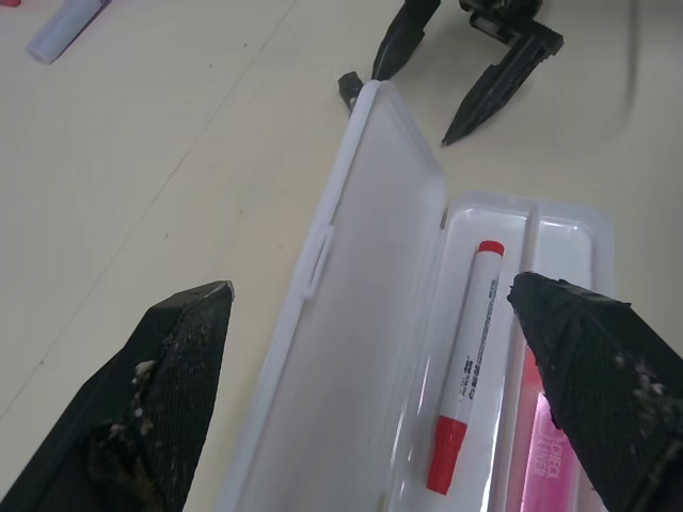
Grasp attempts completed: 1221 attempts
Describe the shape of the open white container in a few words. Long rectangle with rounded corners
Which is nearer to us in this shot, the surface at <282, 361> or the pink highlighter at <554, 459>? The surface at <282, 361> is nearer.
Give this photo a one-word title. Stationery
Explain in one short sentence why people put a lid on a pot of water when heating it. A lid traps heat so the water boils faster.
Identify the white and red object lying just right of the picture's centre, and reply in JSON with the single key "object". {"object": "marker"}
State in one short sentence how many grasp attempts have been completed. 1221 grasp attempts have been completed.
